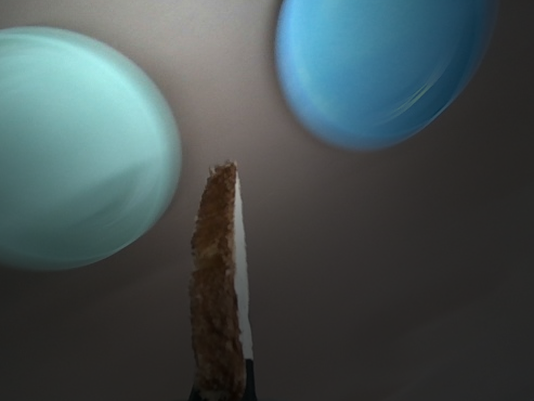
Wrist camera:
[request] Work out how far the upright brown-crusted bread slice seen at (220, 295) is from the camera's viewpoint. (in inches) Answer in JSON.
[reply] {"result_in": 4.6}
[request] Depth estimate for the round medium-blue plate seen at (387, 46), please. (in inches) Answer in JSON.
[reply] {"result_in": 15.8}
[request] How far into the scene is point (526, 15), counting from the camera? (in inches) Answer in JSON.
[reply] {"result_in": 17.3}
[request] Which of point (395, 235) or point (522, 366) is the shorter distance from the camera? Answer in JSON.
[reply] {"result": "point (395, 235)"}
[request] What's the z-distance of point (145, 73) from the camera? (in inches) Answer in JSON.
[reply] {"result_in": 14.2}
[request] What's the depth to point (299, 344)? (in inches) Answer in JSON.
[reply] {"result_in": 21.3}
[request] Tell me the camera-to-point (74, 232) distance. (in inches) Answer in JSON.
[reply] {"result_in": 15.2}
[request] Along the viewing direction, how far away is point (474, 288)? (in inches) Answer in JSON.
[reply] {"result_in": 23.4}
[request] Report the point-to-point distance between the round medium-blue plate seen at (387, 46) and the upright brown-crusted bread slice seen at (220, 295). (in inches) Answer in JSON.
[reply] {"result_in": 13.9}
